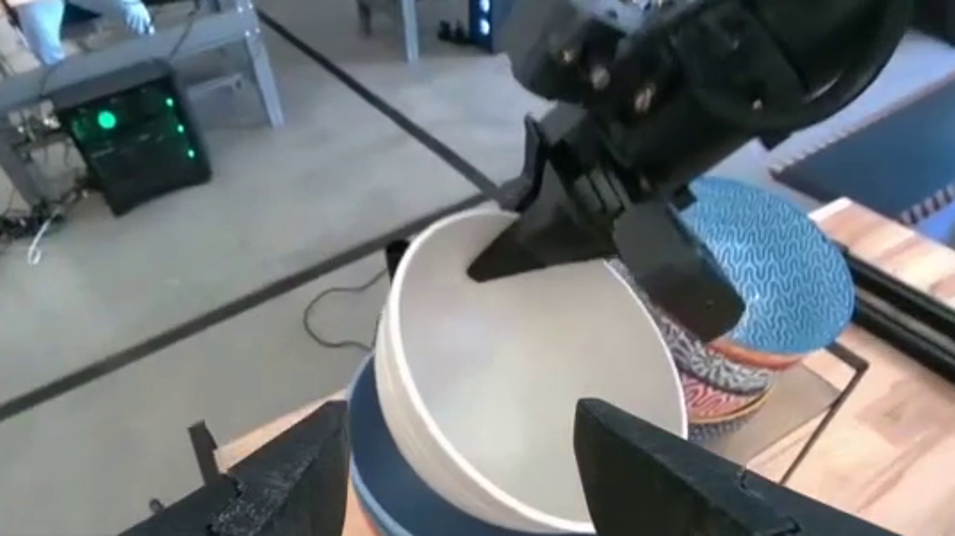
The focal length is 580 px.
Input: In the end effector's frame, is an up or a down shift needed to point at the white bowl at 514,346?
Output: down
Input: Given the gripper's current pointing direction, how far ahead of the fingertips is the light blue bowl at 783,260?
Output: 195 millimeters
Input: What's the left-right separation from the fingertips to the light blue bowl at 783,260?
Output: 183 millimeters to the right
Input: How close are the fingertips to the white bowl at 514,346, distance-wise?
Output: 204 millimeters
